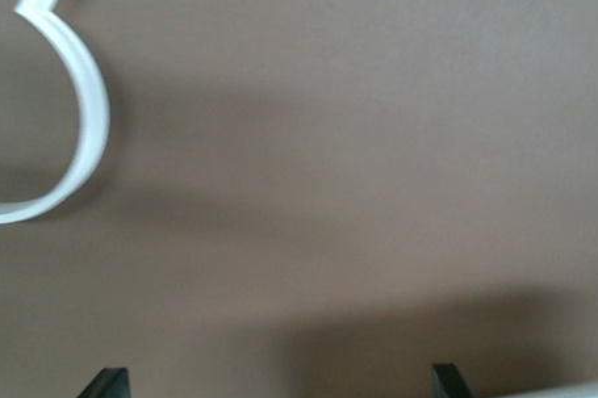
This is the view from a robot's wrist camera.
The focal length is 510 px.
Prompt: how far do the fingers have to go forward to get to the white curved strip
Report lengths in centimetres. Tell me briefly. Write "none" for anything that's not in the picture.
Response: Around 18.9cm forward.

